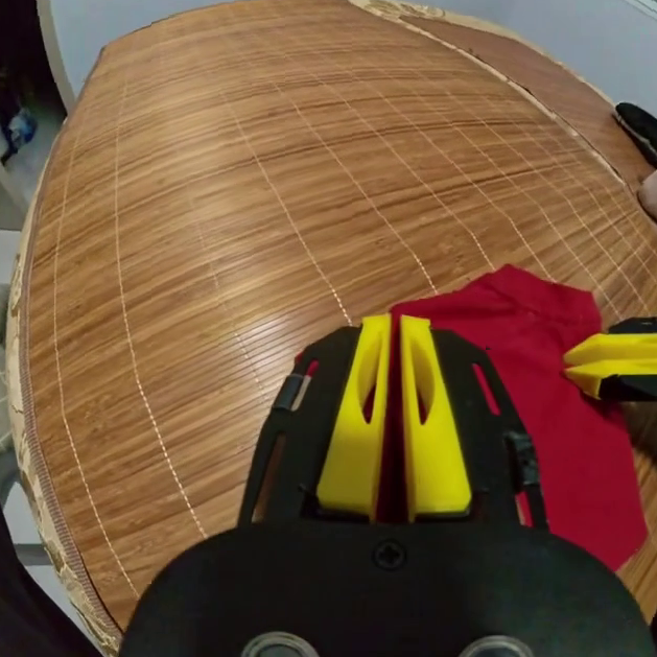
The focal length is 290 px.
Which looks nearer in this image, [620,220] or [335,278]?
[335,278]

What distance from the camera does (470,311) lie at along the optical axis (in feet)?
0.90

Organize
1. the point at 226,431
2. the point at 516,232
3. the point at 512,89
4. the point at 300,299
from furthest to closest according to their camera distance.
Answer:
1. the point at 512,89
2. the point at 516,232
3. the point at 300,299
4. the point at 226,431

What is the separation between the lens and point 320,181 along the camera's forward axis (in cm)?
35.2

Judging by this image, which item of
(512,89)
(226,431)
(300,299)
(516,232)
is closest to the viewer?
(226,431)

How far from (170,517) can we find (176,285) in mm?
214

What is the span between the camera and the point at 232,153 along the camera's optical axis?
0.37 metres

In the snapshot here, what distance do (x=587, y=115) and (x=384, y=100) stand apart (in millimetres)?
869

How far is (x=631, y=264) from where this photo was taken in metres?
0.33

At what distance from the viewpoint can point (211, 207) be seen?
1.080 ft

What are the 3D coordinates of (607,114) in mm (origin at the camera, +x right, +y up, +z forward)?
(1148, 964, 679)

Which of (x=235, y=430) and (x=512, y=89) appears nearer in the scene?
(x=235, y=430)

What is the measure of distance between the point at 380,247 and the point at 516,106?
25.51 inches

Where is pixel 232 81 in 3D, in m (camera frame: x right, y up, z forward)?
(-0.221, 0.489, 0.469)

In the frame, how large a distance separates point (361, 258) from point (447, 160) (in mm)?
248

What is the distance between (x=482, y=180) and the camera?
0.37 metres

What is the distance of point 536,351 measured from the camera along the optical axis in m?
0.25

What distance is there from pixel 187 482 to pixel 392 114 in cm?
58.6

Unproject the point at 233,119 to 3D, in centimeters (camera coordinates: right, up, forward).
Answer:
(-17.0, 33.3, 40.7)

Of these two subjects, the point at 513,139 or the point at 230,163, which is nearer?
the point at 230,163

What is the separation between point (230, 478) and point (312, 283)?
192mm

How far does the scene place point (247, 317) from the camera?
277mm

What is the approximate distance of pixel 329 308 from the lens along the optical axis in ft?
0.93
